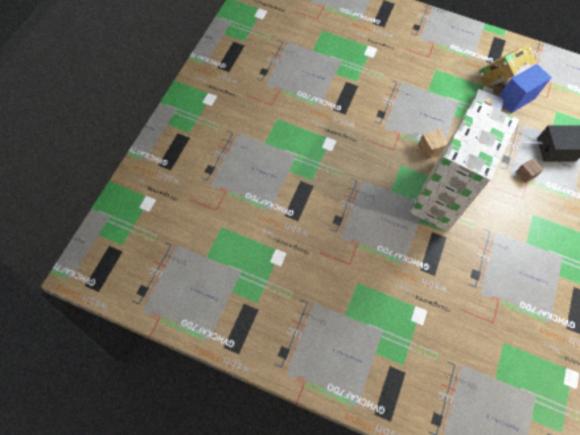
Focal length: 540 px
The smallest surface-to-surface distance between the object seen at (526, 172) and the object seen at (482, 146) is 10.1 cm.
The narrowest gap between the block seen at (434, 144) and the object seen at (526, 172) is 16.2 cm.
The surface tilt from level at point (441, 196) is 90°.
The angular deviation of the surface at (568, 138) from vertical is 90°.
